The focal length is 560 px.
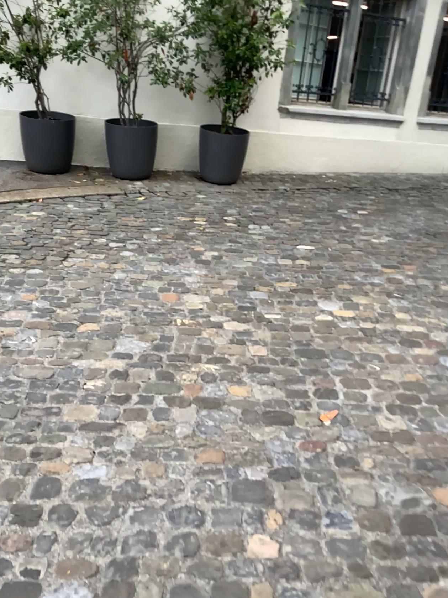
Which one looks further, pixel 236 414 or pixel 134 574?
pixel 236 414

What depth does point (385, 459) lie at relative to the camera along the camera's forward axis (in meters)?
2.00

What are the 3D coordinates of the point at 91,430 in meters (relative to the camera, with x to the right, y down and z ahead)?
(-0.47, 0.47, 2.04)

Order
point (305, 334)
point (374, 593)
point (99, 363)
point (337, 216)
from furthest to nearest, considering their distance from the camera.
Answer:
point (337, 216), point (305, 334), point (99, 363), point (374, 593)

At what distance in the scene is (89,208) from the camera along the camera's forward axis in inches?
185

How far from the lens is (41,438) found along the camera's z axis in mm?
1989

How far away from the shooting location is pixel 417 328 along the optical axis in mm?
3000

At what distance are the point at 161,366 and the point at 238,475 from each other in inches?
29.3

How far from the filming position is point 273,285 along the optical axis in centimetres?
339

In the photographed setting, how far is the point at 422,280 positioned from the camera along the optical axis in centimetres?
366

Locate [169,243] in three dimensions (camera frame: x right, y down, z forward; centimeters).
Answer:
(-39, -40, 399)

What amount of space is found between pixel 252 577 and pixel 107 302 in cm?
182

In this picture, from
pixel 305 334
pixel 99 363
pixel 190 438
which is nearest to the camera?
pixel 190 438

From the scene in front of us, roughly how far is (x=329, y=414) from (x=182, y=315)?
1025 mm

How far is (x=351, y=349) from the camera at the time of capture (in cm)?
273

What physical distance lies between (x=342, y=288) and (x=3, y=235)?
236 cm

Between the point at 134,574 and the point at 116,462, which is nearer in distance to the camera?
the point at 134,574

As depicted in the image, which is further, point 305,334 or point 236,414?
point 305,334

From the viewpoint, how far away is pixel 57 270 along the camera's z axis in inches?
134

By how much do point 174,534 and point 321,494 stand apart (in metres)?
0.49

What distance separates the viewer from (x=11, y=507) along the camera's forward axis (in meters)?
1.70

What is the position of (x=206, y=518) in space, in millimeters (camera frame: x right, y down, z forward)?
(-51, 651, 1697)

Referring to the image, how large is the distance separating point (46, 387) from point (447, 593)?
61.7 inches
